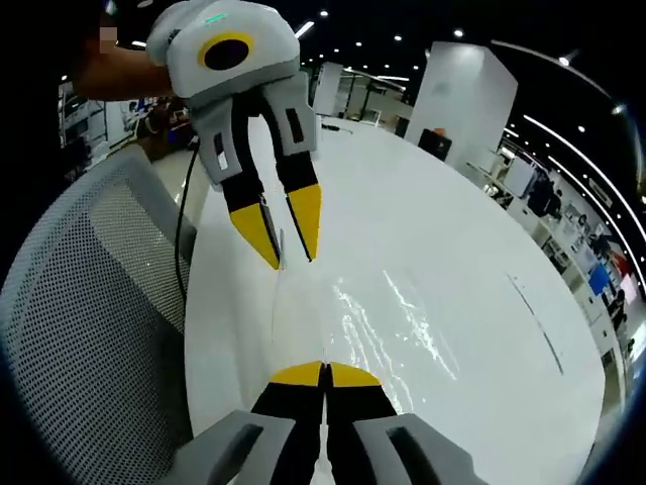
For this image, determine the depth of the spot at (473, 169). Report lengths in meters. roughly 1.77 m
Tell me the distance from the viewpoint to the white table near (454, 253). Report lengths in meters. roughly 0.35 m
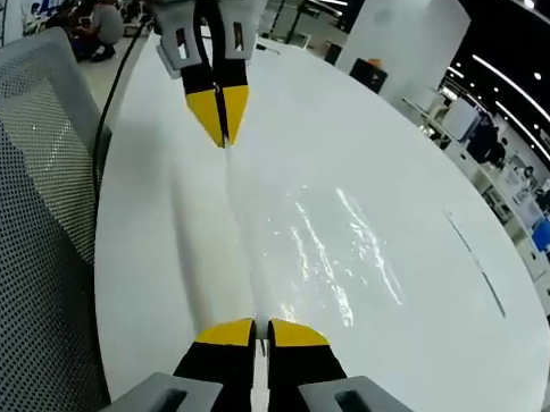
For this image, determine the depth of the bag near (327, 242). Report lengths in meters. roughly 0.24 m
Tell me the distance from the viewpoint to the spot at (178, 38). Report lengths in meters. roughly 0.14 m
